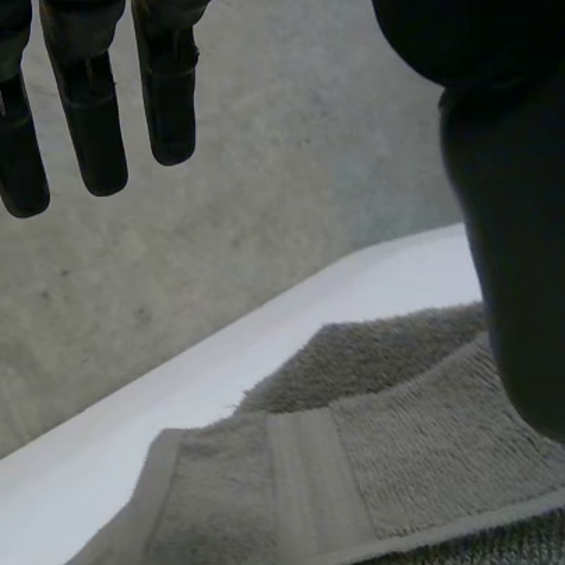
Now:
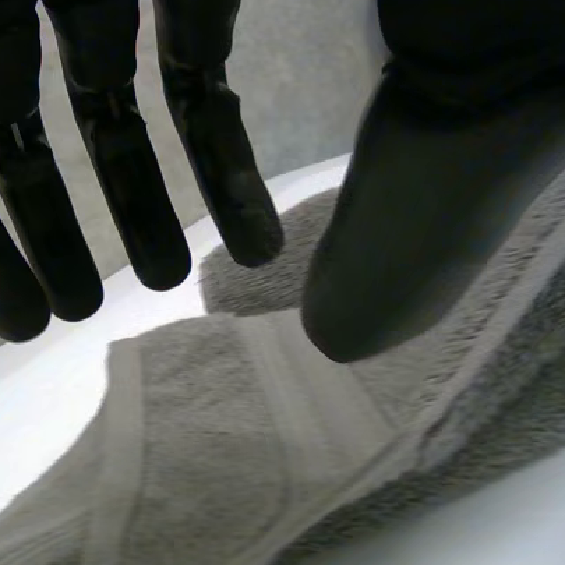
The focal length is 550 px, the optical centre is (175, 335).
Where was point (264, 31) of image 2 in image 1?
[361, 106]
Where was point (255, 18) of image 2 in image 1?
[352, 94]
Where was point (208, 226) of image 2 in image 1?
[299, 297]
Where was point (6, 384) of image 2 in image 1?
[92, 449]
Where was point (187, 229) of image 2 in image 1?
[277, 299]
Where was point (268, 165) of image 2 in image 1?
[360, 234]
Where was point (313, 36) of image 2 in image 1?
[411, 110]
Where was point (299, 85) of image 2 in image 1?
[395, 157]
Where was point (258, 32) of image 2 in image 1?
[355, 108]
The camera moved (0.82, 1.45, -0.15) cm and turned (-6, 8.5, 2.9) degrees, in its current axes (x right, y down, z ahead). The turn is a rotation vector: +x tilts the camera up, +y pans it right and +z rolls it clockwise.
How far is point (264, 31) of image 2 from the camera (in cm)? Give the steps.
Same point in image 1: (361, 106)
Lens distortion: small
With the camera's turn undone = (361, 106) rotated by (6, -8.5, -2.9) degrees = (268, 38)
Parallax in y = 38 - 31 = 7 px, too small to triangulate
Depth ≈ 100.6 cm
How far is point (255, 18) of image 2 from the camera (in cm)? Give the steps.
Same point in image 1: (352, 94)
Lens distortion: small
With the camera's turn undone = (352, 94) rotated by (6, -8.5, -2.9) degrees = (258, 25)
Parallax in y = 25 - 18 = 7 px, too small to triangulate
Depth ≈ 99.3 cm
